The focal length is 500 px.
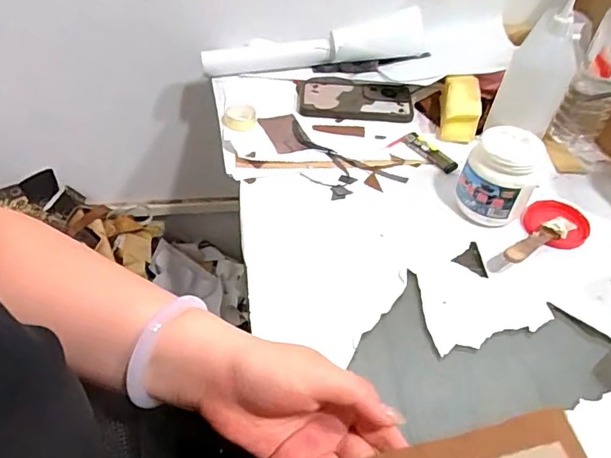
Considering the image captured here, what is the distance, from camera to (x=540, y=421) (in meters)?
0.306

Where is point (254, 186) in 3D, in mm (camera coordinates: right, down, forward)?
(-61, -52, 601)

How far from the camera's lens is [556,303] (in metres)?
0.496

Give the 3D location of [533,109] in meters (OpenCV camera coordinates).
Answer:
(0.292, -0.153, 0.635)

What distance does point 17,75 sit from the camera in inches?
31.13

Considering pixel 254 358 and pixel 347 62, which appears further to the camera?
pixel 347 62

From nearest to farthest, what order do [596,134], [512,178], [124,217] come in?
[512,178]
[596,134]
[124,217]

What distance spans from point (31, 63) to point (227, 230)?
1.613ft

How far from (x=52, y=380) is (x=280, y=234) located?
33.0cm

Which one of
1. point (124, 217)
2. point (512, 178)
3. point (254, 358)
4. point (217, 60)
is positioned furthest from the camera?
point (124, 217)

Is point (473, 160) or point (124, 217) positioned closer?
point (473, 160)

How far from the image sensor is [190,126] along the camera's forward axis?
0.893 metres

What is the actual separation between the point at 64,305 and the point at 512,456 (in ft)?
1.029

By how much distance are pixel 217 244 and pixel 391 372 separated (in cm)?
75.5

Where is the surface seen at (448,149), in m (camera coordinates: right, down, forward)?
(0.197, -0.110, 0.682)

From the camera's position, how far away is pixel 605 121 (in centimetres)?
65.0

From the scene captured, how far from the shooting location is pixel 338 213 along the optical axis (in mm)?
580

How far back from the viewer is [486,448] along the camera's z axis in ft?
0.991

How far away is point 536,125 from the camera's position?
64.7 cm

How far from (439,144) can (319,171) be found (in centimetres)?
18.4

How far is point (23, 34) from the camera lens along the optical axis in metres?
0.719

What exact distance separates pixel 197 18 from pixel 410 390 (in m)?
0.498
